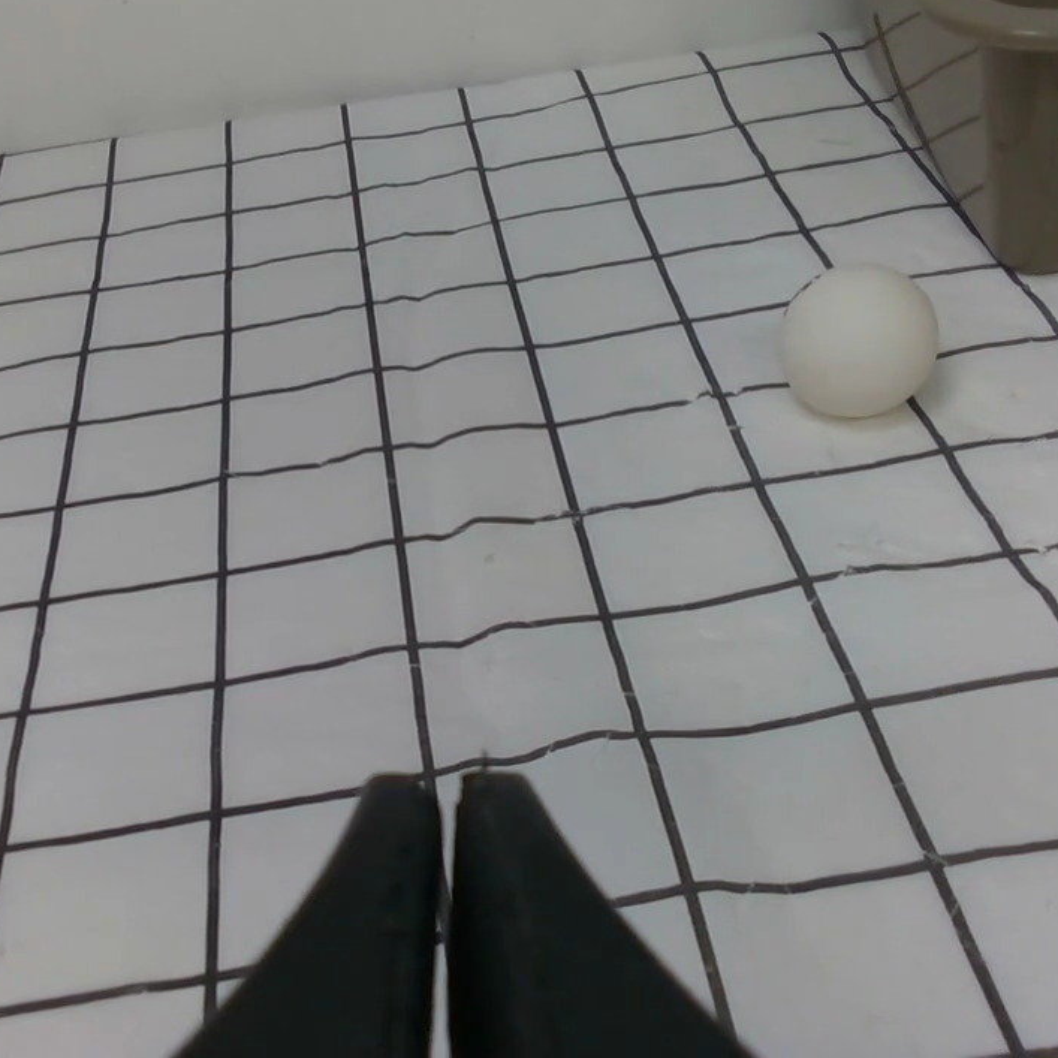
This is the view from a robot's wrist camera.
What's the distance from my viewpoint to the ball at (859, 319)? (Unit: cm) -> 34.4
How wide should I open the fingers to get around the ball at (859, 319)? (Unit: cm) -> 3.9
